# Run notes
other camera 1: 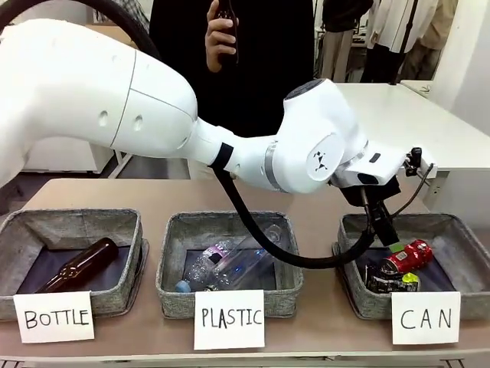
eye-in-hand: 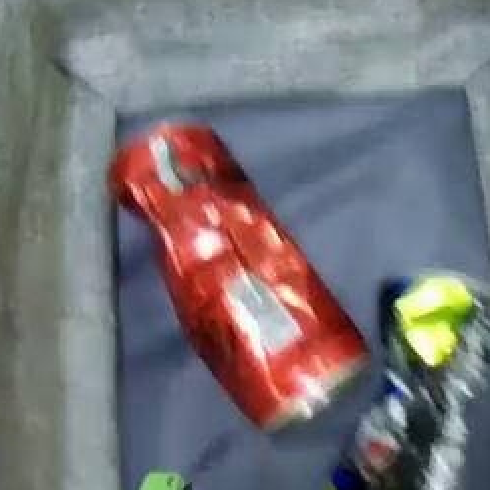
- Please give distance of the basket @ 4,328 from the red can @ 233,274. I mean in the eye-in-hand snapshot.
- Looks like 3.3 inches.
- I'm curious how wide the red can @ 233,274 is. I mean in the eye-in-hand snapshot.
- Around 2.0 inches, I'd say.
